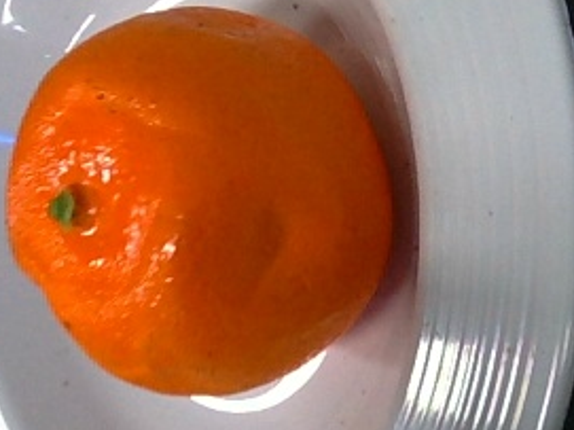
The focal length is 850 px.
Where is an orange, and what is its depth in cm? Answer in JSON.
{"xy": [202, 204], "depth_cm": 13.2}
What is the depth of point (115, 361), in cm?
15.1
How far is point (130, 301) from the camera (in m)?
0.140
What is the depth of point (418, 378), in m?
0.139
